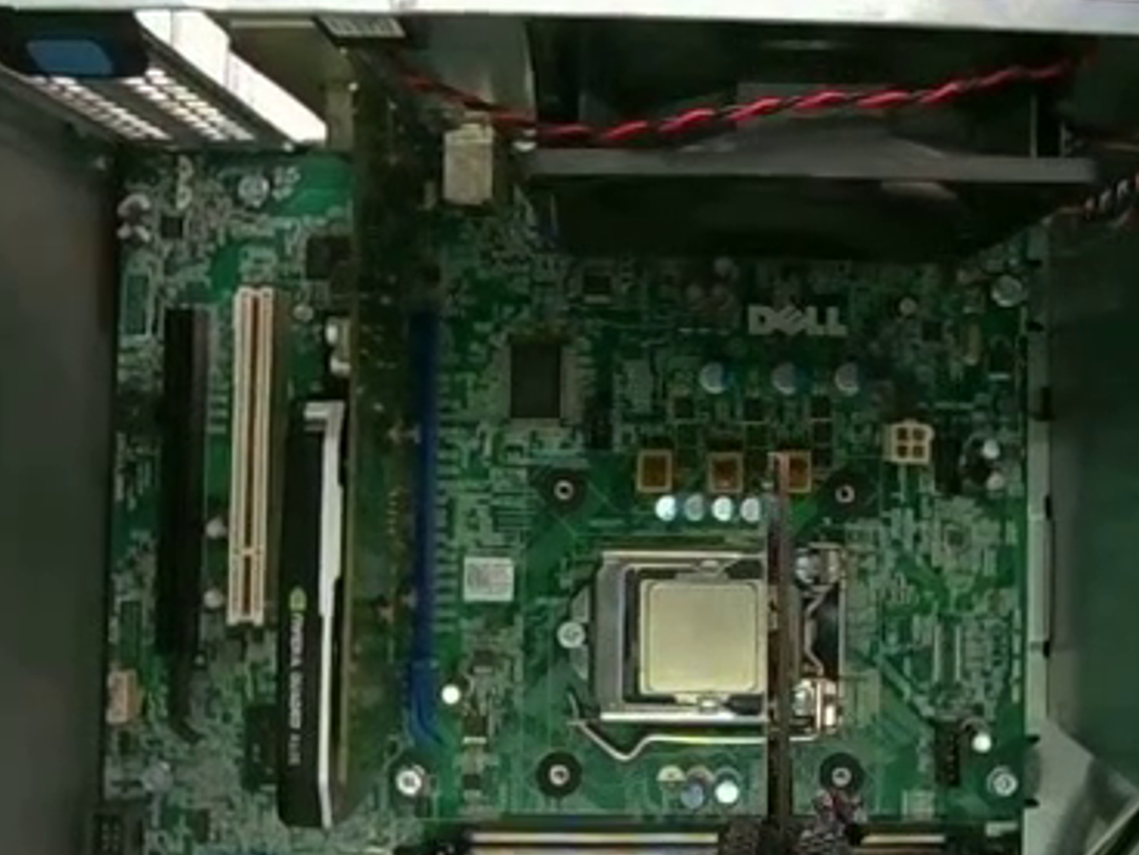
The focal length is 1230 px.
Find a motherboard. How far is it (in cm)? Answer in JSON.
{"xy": [453, 475], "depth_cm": 32.8}
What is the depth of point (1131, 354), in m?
0.283
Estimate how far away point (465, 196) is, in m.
0.307
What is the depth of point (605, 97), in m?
0.192
